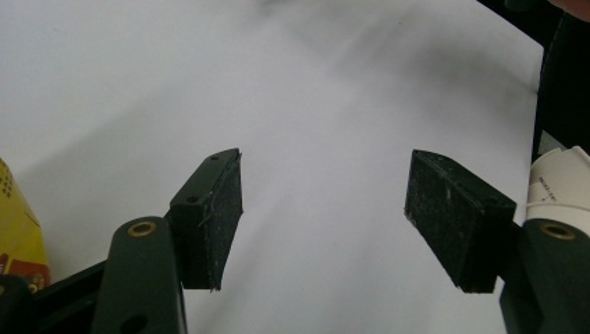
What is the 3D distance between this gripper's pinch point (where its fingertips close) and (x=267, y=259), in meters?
0.08

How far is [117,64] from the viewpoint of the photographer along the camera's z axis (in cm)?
19.4

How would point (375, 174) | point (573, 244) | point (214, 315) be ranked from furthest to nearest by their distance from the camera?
point (375, 174) → point (214, 315) → point (573, 244)

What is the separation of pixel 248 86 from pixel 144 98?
0.07m

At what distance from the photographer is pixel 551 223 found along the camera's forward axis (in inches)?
2.70

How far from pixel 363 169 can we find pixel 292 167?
5.5cm

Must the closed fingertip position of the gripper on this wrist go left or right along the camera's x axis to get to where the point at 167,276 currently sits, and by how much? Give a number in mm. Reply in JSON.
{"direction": "left", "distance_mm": 33}

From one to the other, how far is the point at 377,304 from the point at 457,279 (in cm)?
11.3

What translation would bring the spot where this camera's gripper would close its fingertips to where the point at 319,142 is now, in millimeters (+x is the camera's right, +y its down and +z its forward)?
(8, -20, 106)

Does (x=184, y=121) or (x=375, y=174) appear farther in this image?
(x=375, y=174)

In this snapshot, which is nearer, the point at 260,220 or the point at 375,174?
the point at 260,220

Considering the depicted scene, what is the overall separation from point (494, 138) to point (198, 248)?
0.999 feet

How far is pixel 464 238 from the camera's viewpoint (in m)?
0.07

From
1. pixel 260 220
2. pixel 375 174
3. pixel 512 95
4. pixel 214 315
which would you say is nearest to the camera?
pixel 214 315

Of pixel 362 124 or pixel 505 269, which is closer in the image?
pixel 505 269

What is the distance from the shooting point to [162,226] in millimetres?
70

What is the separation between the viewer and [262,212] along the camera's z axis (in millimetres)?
181

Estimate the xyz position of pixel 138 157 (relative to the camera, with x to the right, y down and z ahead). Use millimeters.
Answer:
(-89, -5, 172)

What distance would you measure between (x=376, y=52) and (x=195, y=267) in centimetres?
27.1

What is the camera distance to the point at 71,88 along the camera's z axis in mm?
178

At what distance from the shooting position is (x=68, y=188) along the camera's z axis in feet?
0.50

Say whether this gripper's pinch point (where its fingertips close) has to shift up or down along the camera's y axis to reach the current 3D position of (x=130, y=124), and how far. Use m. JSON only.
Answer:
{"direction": "up", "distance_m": 0.027}

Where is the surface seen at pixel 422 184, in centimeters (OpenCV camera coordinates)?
(4.1, 0.6, 9.7)

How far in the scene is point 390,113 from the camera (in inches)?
10.01

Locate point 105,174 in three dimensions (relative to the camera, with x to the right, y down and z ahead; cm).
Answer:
(-10.3, 0.4, 16.2)

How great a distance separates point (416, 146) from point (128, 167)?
20.9cm

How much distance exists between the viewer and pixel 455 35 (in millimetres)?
343
